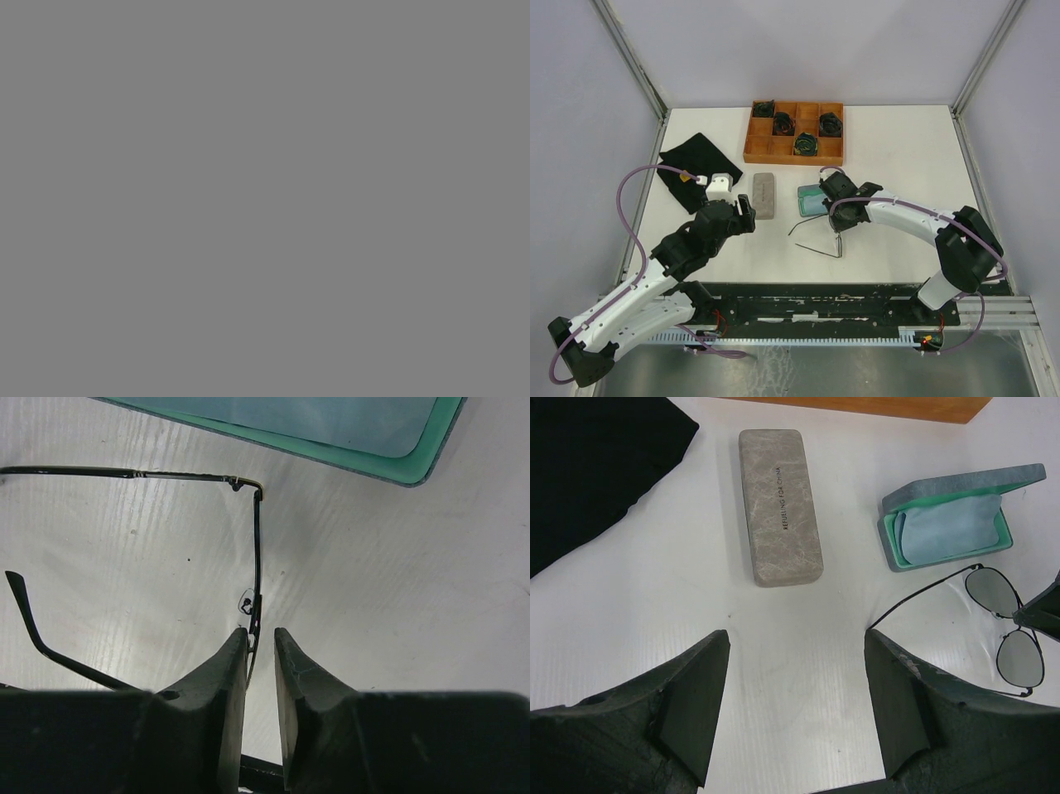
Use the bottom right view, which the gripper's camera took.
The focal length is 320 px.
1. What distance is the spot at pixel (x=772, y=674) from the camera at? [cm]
Roughly 31.6cm from the viewpoint.
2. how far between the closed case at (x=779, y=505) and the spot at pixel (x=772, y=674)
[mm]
Estimated: 165mm.
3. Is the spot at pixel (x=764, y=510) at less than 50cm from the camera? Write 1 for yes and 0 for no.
1
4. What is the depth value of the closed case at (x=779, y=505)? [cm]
31.4cm.
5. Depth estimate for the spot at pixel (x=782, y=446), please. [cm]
32.7cm or so.
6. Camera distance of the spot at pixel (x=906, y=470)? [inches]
It's roughly 15.5in from the lens.
